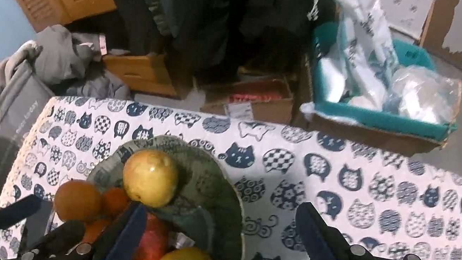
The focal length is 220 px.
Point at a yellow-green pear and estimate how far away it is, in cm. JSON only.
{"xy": [149, 177], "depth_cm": 22.6}
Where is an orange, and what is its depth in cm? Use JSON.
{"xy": [77, 199], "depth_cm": 20.8}
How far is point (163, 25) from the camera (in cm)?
43.9
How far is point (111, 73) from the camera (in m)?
0.799
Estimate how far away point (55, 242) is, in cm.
9.9
